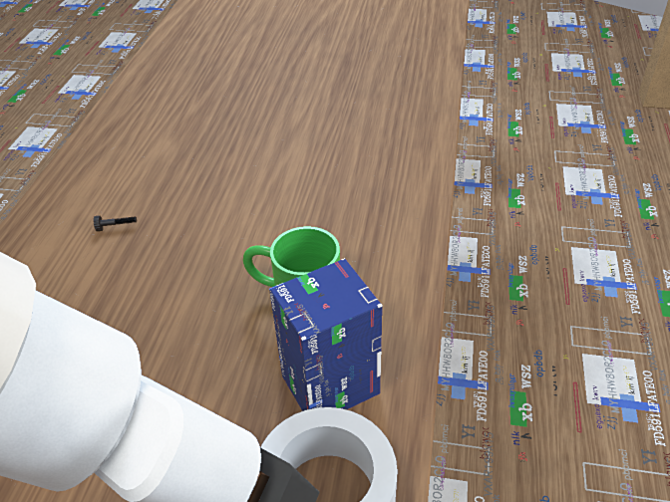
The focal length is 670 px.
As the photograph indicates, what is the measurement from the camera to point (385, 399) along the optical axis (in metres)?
0.625

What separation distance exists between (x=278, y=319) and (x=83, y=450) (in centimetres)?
35.3

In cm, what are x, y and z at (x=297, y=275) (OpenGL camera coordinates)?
(-3.6, -2.3, -63.8)

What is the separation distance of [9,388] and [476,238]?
1748mm

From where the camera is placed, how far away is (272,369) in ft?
2.147

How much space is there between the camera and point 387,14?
120.7 cm

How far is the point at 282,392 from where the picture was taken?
634 millimetres

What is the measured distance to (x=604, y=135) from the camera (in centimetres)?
220.5

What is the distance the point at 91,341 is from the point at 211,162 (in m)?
0.699

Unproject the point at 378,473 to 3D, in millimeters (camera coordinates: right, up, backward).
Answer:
(34, -173, -521)

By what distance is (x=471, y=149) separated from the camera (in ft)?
7.137

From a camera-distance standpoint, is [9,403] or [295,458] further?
[295,458]

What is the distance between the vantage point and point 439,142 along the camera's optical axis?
917 mm

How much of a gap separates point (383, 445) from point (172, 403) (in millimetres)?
346

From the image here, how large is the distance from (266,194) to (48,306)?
0.635m

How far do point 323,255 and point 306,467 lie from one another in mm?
222

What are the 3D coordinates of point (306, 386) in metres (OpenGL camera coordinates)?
(-0.024, -0.115, -0.565)

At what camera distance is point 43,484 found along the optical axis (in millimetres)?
224

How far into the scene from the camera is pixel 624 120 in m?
2.267
